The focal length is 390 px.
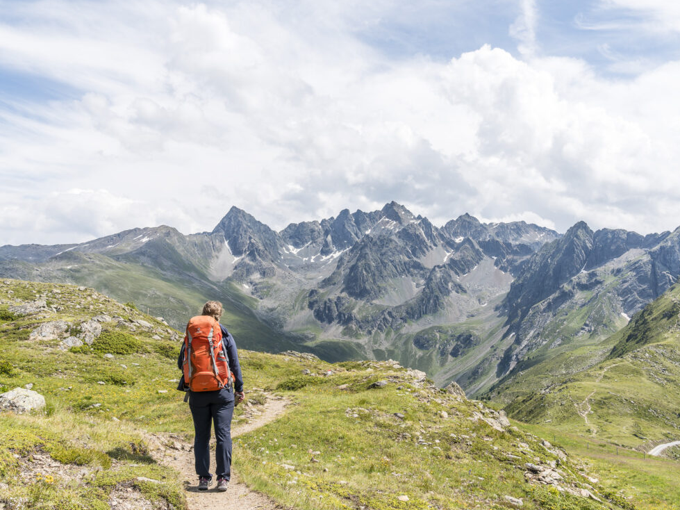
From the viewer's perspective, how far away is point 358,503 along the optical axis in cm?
1240

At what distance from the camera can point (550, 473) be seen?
19.8m

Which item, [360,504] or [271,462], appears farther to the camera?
[271,462]

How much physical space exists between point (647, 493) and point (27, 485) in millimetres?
39302

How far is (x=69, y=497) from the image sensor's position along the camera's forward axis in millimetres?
8576

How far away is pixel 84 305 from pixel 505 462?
5830cm

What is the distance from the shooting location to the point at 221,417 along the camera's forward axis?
1268 centimetres

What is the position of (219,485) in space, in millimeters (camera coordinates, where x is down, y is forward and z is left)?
(7036, 12105, 3617)

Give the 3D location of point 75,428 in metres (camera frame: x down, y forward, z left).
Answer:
(6.19, 14.51, 9.29)

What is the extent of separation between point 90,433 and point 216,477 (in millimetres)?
4839

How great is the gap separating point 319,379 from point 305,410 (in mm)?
14423

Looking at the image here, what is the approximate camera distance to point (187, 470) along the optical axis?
1410 cm

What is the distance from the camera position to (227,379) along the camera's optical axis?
12.7 meters

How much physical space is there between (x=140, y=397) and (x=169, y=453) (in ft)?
49.8

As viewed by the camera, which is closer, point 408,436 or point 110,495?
point 110,495

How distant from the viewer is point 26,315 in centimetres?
4554

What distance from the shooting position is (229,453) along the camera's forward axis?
1258 centimetres

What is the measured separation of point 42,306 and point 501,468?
2116 inches

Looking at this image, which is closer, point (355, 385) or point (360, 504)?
point (360, 504)

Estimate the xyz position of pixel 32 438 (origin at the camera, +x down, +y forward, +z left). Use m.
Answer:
(5.04, 11.26, 8.33)

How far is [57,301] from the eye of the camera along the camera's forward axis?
2271 inches

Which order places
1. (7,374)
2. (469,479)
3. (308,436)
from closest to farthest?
(469,479), (308,436), (7,374)

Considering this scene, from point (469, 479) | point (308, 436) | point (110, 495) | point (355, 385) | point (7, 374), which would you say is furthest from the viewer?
point (355, 385)
